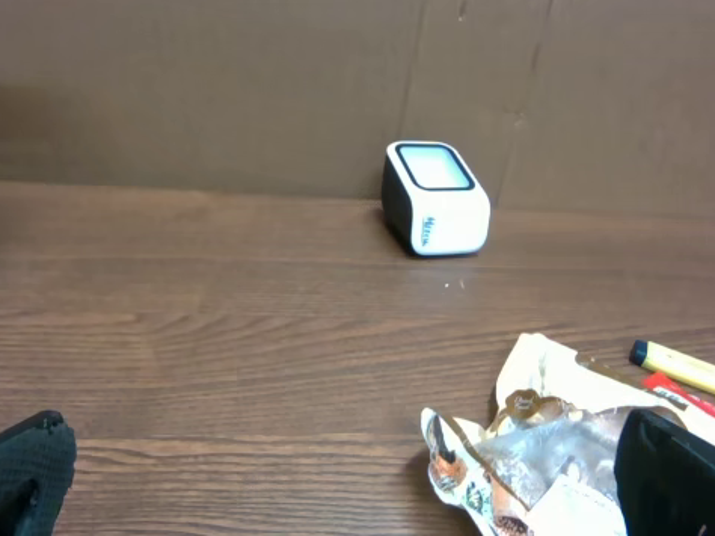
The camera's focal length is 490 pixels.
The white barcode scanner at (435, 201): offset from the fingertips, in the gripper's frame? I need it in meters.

0.097 meters right, 0.084 meters down, 0.395 meters forward

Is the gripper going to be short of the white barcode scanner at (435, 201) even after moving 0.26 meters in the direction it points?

yes

